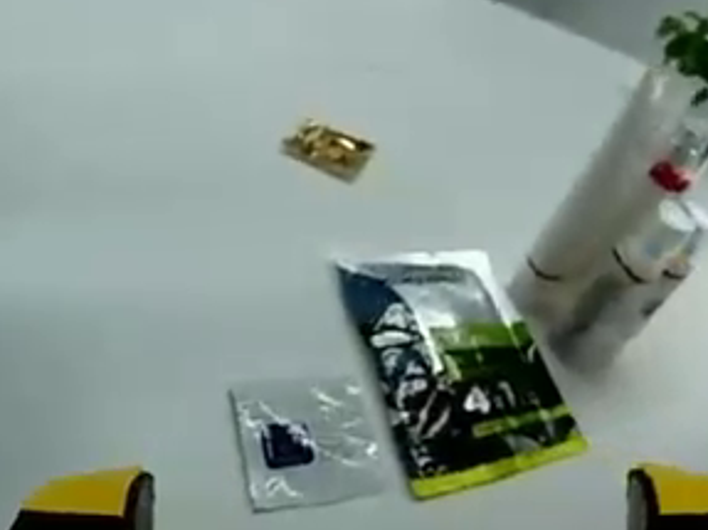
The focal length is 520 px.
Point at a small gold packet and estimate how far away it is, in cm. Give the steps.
Pixel: (326, 149)
Edge pixels: (292, 136), (366, 164)
Apparent size = √((366 - 292)² + (164 - 136)²) = 79 px
Actual size ≈ 6.4 cm
Depth = focal length × actual size / apparent size = 520 × 6.4 / 79 = 42.1 cm
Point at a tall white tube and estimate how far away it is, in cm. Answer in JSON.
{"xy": [613, 176], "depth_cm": 28.4}
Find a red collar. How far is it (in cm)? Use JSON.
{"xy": [669, 178], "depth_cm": 30.0}
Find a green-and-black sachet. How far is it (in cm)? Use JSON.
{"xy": [457, 366], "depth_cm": 28.9}
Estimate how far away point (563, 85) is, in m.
0.85
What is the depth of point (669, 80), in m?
0.25
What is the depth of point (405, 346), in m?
0.29
